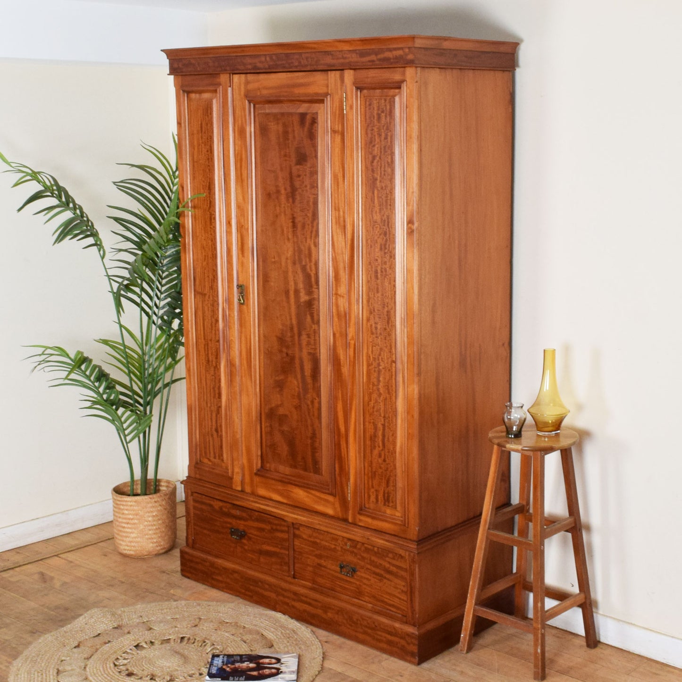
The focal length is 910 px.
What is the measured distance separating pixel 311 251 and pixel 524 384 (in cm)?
93

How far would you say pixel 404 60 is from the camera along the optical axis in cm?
285

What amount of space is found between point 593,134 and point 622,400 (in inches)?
35.7

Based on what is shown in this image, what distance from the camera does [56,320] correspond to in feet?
14.0

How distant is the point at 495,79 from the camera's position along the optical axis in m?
3.13

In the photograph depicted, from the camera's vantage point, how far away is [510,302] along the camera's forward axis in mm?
3361

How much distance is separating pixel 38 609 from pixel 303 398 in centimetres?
136

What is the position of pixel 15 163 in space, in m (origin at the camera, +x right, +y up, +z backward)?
(-1.44, 0.79, -4.04)

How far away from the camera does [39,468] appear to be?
4.30m

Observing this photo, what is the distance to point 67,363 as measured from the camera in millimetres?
3914

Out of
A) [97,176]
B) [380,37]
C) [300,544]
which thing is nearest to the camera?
[380,37]

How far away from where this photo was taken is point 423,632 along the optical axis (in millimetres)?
3102

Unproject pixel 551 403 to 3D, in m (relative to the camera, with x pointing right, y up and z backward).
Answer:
(0.71, -0.21, -3.08)

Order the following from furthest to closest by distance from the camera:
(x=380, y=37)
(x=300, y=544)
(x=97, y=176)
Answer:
(x=97, y=176)
(x=300, y=544)
(x=380, y=37)

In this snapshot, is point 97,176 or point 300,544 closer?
point 300,544

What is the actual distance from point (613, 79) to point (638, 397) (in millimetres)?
1058

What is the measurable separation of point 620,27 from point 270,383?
1737mm

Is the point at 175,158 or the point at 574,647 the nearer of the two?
the point at 574,647

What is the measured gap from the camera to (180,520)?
4.55 meters

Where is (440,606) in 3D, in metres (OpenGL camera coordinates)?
(0.35, -0.93, -3.20)

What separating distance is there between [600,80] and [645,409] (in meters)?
1.11

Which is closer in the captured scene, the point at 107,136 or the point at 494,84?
the point at 494,84

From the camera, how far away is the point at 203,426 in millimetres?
3744
